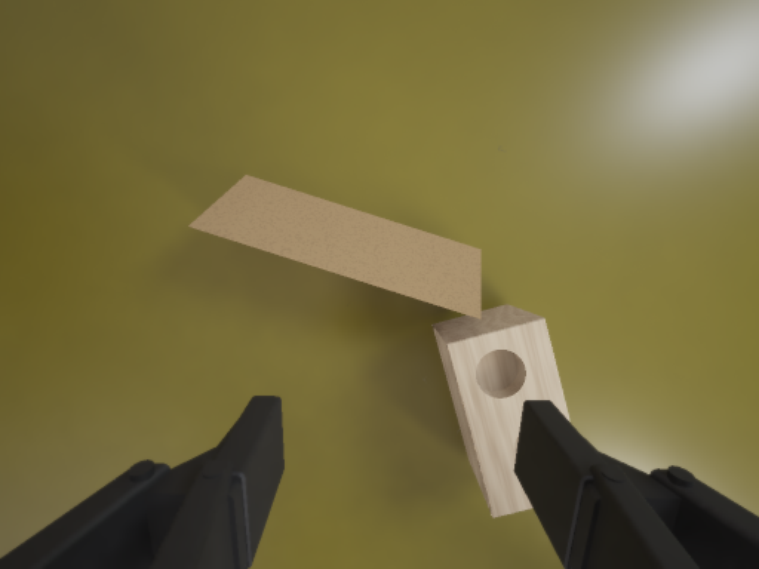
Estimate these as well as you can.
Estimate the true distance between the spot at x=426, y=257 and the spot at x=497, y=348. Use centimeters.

6

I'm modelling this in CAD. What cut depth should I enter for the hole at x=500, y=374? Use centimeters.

1

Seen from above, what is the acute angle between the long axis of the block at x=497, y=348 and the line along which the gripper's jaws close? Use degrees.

73

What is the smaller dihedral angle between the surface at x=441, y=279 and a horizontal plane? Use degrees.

50

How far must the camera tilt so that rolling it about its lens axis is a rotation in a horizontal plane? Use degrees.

4

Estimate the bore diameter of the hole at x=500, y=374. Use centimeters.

2

